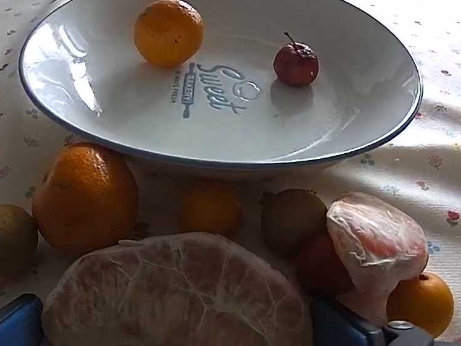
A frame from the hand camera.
To fit around the small red fruit at (297, 67), the fingers should spread 2.5cm.
The Euclidean distance from the small red fruit at (297, 67) to the white blue-rimmed plate at (222, 112) measures 5.1cm.
The distance between the lens and the small red fruit at (297, 67) is 23.8cm.
